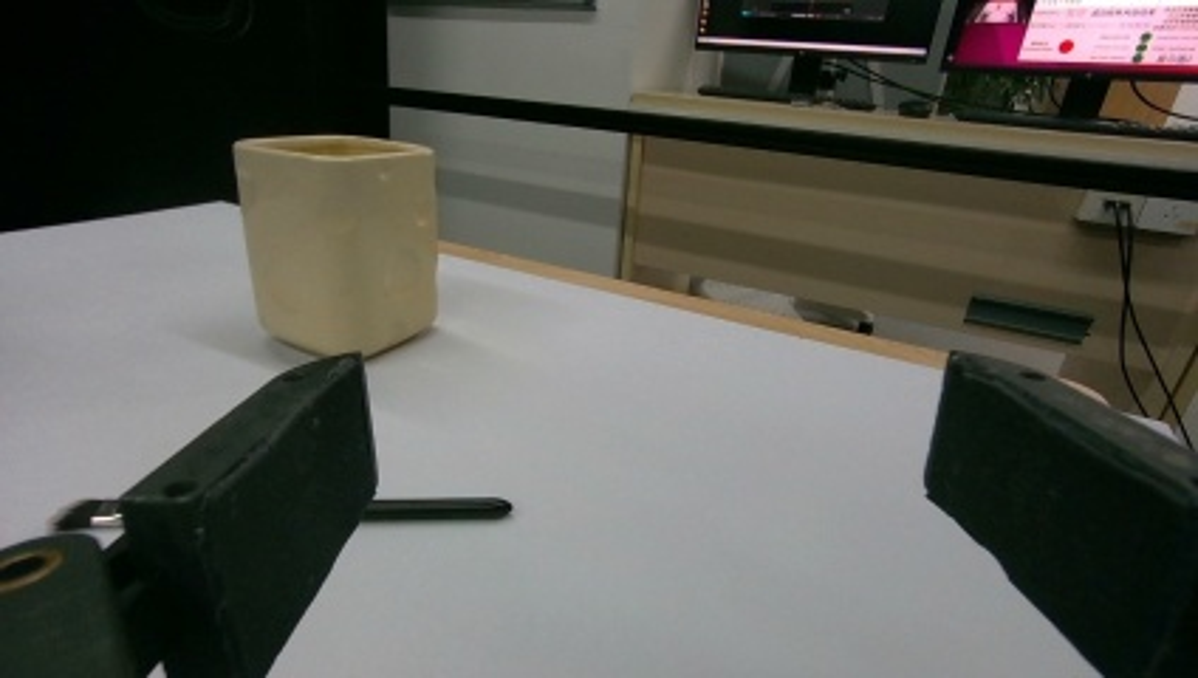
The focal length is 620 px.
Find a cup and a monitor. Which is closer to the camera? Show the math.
Cup: pixel (334, 190), depth ≈ 28.9 cm
Monitor: pixel (809, 29), depth ≈ 157.7 cm
Comparison: 28.9 < 157.7
Closer to the camera: cup
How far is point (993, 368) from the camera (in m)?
0.083
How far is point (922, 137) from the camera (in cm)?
115.4
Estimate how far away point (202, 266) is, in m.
0.459
